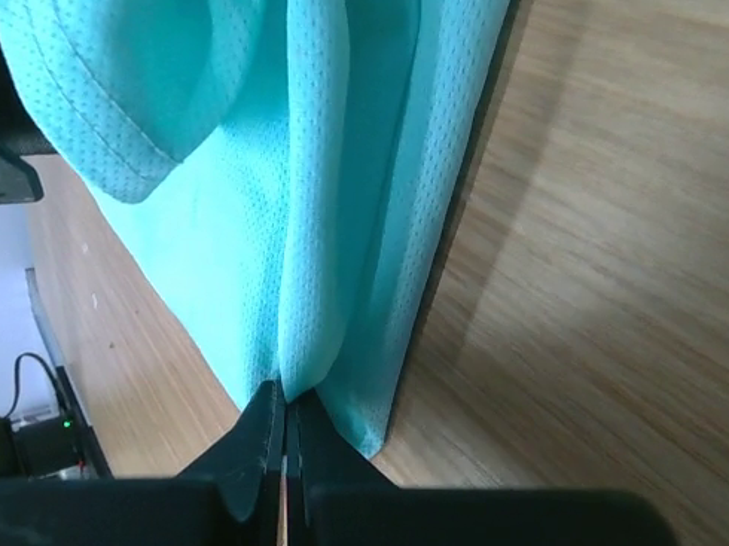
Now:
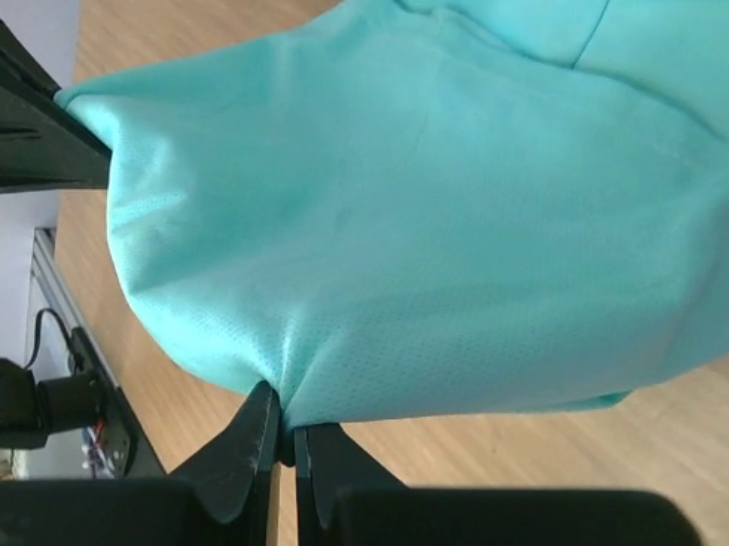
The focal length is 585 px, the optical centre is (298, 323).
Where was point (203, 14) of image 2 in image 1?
hidden
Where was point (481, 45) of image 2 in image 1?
hidden
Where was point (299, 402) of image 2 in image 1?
moved
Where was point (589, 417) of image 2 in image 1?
hidden
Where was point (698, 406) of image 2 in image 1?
hidden
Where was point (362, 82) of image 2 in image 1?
hidden
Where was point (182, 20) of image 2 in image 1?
hidden
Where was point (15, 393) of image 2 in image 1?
out of view
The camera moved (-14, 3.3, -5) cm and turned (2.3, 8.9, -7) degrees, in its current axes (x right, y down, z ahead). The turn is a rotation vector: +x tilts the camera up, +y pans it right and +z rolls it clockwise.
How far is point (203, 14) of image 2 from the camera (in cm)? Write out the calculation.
In image 1: hidden, so can't triangulate
Depth ≈ 42.8 cm
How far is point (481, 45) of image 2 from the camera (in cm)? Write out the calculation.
In image 1: hidden, so can't triangulate
Depth ≈ 24.0 cm
